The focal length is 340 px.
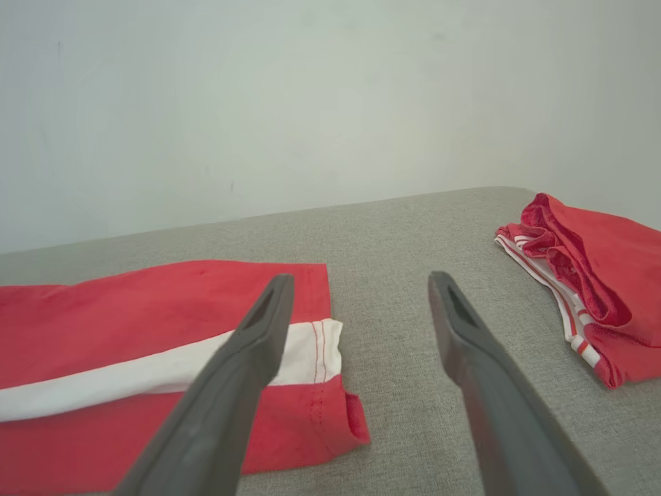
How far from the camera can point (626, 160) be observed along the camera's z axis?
0.639 metres

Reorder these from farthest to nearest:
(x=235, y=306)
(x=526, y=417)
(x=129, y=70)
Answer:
(x=129, y=70)
(x=235, y=306)
(x=526, y=417)

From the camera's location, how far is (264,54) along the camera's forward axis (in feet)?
1.824

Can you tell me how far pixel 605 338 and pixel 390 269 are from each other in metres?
0.168

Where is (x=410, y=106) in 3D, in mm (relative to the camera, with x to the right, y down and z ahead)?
(140, -246, 592)

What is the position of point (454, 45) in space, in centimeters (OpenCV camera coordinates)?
(20.4, -33.2, 55.2)

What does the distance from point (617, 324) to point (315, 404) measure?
185 millimetres

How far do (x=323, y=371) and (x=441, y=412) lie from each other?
0.239 ft

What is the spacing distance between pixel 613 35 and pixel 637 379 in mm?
663

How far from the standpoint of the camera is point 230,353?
79mm

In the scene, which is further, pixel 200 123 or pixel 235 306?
pixel 200 123

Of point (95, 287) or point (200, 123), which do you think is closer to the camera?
point (95, 287)

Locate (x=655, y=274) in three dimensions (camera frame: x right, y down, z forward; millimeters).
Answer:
(228, 17, 206)

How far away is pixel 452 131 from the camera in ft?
2.001

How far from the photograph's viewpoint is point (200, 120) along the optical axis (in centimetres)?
59.6

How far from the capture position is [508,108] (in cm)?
59.4

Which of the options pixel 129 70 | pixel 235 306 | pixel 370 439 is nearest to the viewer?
pixel 370 439

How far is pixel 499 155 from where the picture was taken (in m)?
0.630

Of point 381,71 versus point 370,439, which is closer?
point 370,439

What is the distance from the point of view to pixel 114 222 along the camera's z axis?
666 mm

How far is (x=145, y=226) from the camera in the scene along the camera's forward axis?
2.202 ft

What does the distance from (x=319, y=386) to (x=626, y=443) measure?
0.538ft

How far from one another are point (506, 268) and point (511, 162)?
1.460ft
